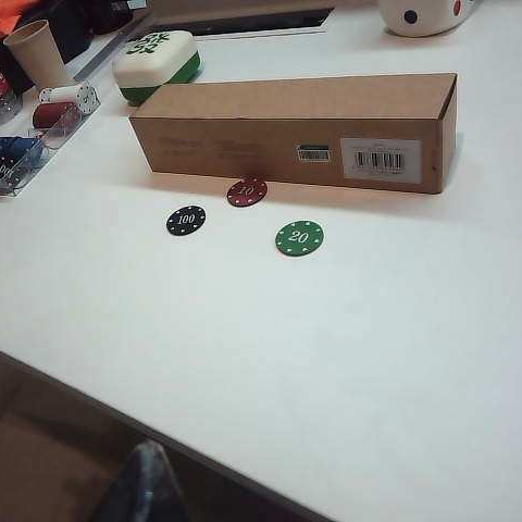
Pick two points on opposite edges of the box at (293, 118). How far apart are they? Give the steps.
Physical span ~ 9.0 cm
Edge pixels: (293, 79), (293, 182)
Span in the image = 182 - 79 = 103 px
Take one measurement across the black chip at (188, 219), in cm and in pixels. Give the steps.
Physical span ~ 3.8 cm
Edge pixels: (168, 230), (204, 212)
Span in the image = sqrt((204 - 168)**2 + (230 - 212)**2) = 40 px
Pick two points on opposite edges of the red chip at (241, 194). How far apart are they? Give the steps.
Physical span ~ 3.8 cm
Edge pixels: (228, 201), (264, 183)
Span in the image = sqrt((264 - 228)**2 + (201 - 183)**2) = 40 px
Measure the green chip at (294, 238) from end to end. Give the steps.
Physical span ~ 3.8 cm
Edge pixels: (275, 238), (323, 238)
Span in the image = 323 - 275 = 48 px
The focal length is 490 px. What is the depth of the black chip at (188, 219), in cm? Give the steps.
Distance = focal length * physical span / span in the image = 490 * 3.8 / 40 = 46.5 cm
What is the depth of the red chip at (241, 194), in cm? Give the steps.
Distance = focal length * physical span / span in the image = 490 * 3.8 / 40 = 46.5 cm
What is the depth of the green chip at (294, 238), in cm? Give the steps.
Distance = focal length * physical span / span in the image = 490 * 3.8 / 48 = 38.8 cm
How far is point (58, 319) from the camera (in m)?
0.427
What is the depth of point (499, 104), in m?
0.436
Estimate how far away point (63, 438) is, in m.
1.148
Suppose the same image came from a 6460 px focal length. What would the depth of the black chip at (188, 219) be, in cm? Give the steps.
Distance = focal length * physical span / span in the image = 6460 * 3.8 / 40 = 613.7 cm
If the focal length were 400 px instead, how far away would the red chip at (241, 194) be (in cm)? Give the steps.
Distance = focal length * physical span / span in the image = 400 * 3.8 / 40 = 38.0 cm
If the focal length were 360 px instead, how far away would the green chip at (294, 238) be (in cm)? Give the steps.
Distance = focal length * physical span / span in the image = 360 * 3.8 / 48 = 28.5 cm
